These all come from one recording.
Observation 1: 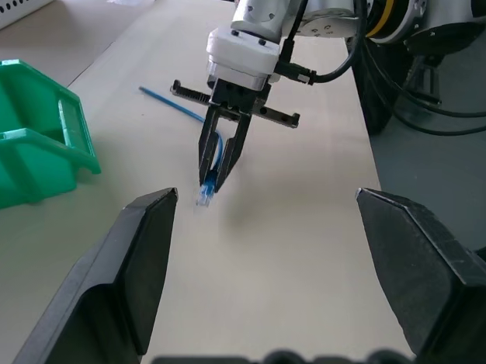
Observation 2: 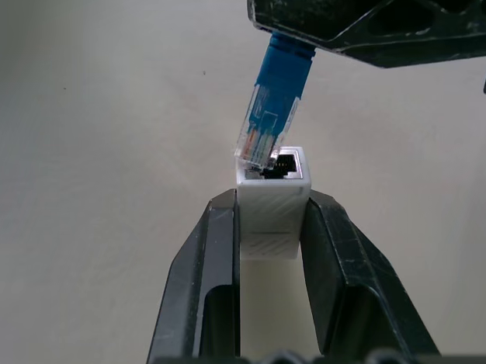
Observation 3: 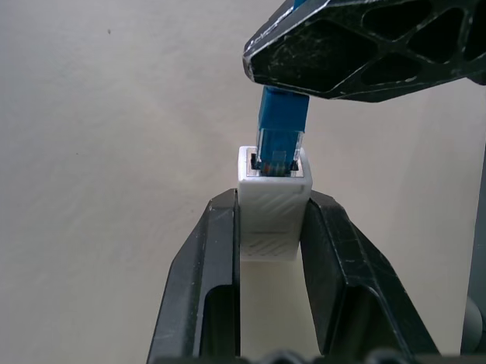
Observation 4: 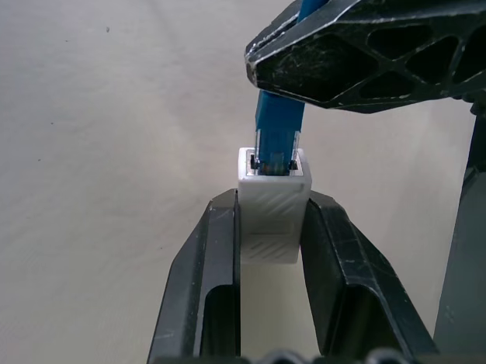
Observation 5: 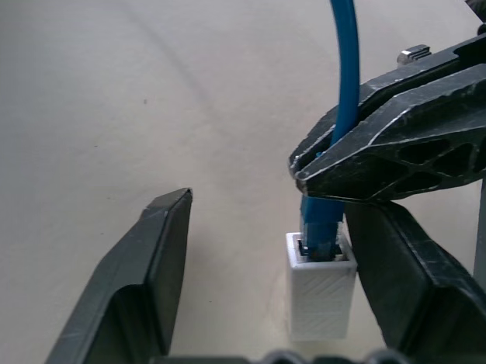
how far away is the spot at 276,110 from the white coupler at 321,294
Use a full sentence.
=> The white coupler at 321,294 and the spot at 276,110 are 102 mm apart.
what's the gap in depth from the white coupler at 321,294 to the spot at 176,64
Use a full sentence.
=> From the viewpoint, the spot at 176,64 is farther than the white coupler at 321,294 by approximately 46 mm.
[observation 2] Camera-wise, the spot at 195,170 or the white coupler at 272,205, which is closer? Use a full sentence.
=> Of the spot at 195,170 and the white coupler at 272,205, the camera is closer to the white coupler at 272,205.
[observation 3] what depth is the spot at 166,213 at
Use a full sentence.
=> Relative to the camera, the spot at 166,213 sits at a depth of 103 mm.
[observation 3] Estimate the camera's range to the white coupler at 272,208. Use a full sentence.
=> The range from the camera to the white coupler at 272,208 is 87 mm.
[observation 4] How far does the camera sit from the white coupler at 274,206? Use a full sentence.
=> The estimated depth of the white coupler at 274,206 from the camera is 87 mm.
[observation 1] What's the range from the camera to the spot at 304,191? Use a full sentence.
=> Looking through the camera, the spot at 304,191 is about 304 mm away.
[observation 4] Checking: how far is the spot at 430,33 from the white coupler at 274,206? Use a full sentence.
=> A straight line from the spot at 430,33 to the white coupler at 274,206 would be 53 mm long.
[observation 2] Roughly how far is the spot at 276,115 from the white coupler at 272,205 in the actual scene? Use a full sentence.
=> The straight-line distance between the spot at 276,115 and the white coupler at 272,205 is 26 mm.
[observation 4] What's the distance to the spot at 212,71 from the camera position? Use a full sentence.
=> From the lens, the spot at 212,71 is about 136 mm away.
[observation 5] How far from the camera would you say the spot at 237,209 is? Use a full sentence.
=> The range from the camera to the spot at 237,209 is 128 mm.
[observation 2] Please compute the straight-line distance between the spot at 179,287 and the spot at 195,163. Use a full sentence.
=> distance from the spot at 179,287 to the spot at 195,163 is roughly 69 mm
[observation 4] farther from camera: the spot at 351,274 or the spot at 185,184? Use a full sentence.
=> Of the pair the spot at 351,274 and the spot at 185,184, the one farther out is the spot at 185,184.
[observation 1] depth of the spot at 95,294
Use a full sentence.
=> The z-distance from the camera to the spot at 95,294 is 60 mm.
